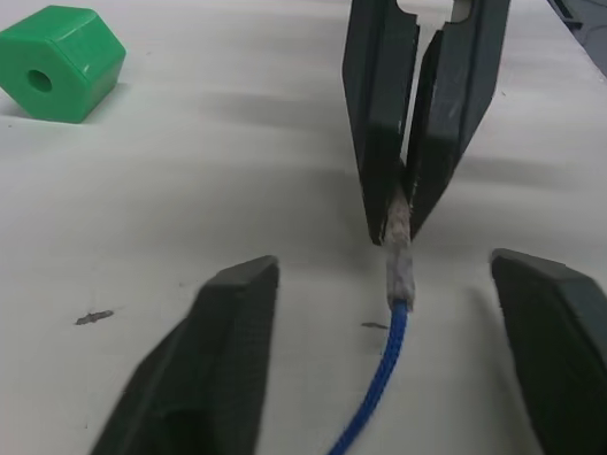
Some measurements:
### Not the length, the width: how wide is the green block at (58, 62) (inches)? Number only.
1.5

### the depth at the green block at (58, 62) (inches)? Number only.
5.5

